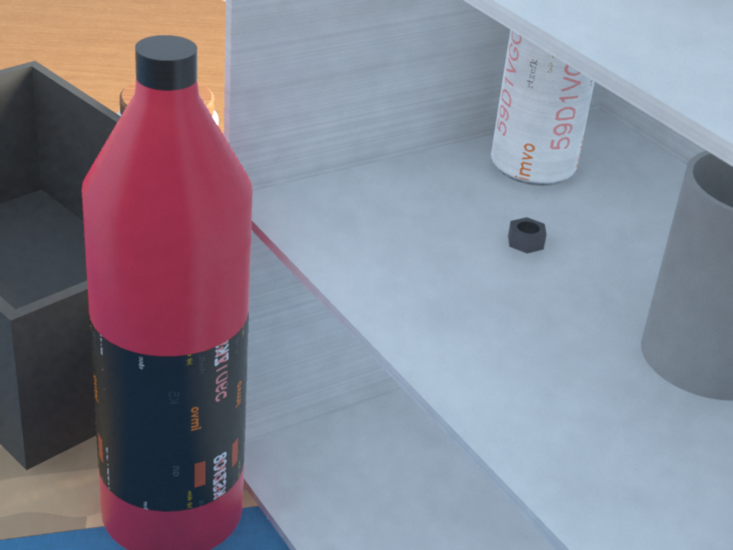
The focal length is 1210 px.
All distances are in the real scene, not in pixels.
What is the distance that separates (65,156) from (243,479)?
0.382 meters

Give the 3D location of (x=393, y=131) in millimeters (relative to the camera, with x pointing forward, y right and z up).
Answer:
(734, 16, 86)

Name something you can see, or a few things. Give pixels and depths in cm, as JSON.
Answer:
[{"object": "bottle", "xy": [169, 311], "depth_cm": 62.6}]

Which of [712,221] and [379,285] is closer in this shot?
[712,221]

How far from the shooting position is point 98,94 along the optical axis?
3107 mm

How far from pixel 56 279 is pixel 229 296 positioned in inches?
13.90

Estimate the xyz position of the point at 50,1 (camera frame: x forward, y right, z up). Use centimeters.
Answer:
(357.3, -92.9, 80.3)

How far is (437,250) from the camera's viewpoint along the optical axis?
0.662 metres

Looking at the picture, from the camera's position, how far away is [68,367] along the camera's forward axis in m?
0.765

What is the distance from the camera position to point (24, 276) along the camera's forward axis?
3.119ft

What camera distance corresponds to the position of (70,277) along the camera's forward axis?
3.133 feet

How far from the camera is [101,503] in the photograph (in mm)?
744

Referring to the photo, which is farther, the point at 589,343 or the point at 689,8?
the point at 589,343

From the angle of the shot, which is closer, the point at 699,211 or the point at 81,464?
the point at 699,211

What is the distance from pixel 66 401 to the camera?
2.551 feet

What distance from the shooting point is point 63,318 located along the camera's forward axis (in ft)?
2.437

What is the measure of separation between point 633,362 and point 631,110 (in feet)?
0.850
